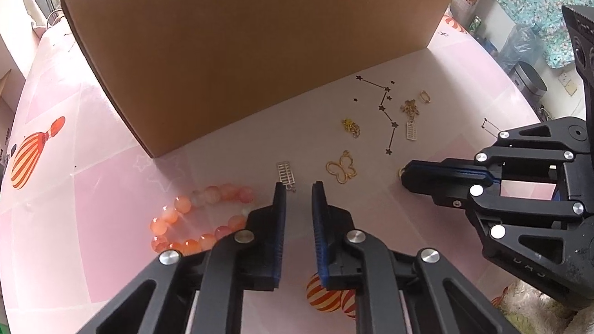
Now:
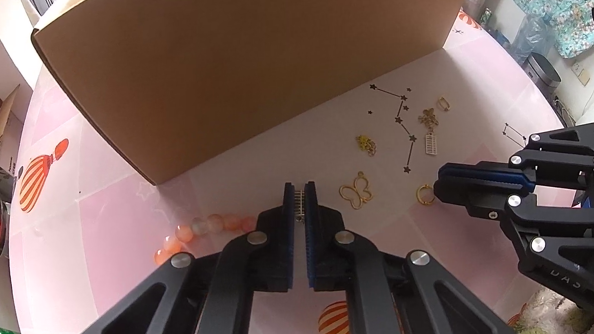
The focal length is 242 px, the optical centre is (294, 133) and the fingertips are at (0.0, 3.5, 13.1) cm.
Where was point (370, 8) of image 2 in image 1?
[361, 7]
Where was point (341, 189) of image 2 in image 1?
[328, 165]
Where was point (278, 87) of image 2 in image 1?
[274, 72]
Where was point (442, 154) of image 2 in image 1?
[422, 140]
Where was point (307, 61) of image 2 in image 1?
[301, 50]
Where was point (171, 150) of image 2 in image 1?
[172, 123]
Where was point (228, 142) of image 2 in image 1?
[225, 120]
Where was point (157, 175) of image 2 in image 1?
[156, 148]
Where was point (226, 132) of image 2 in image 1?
[224, 111]
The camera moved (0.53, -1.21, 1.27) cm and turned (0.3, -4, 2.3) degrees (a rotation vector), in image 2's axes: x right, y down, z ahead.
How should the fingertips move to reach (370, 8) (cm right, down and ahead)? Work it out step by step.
Match in image 1: (361, 7)
Lens distortion: too large to triangulate
Depth by eye ≈ 11.2 cm
Right of the camera ≈ 4.1 cm
Down from the camera ≈ -6.7 cm
Offset = (right, down, depth) - fingertips = (4.1, -6.7, 11.2) - (0.0, 3.5, 13.1) = (4.1, -10.2, -1.9) cm
Is that point where the fingertips would close? no
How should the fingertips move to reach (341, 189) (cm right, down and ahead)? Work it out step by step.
Match in image 1: (328, 165)
Lens distortion: small
Corrected for the turn = (328, 165) rotated by (-0.3, 4, -2.3) degrees = (347, 165)
Shift in y = 165 - 189 = -24 px
Pixels from centre = 165 - 133 = 32 px
Depth = (focal length * move down - pixels from centre * move ahead) / shift = (242 * (-1.21) - 32 * 1.27) / (-24) = (-292.82 - 40.64) / (-24) = -333.46 / (-24) = 13.9 cm
Right of the camera = (x - centre x) * depth / focal length = (341 - 294) * 13.9 / 242 = 2.7 cm
Down from the camera = (y - centre y) * depth / focal length = (189 - 133) * 13.9 / 242 = 3.2 cm
Offset = (right, down, depth) - fingertips = (2.7, 3.2, 13.9) - (0.0, 3.5, 13.1) = (2.7, -0.3, 0.8) cm
Is that point where the fingertips would close? maybe
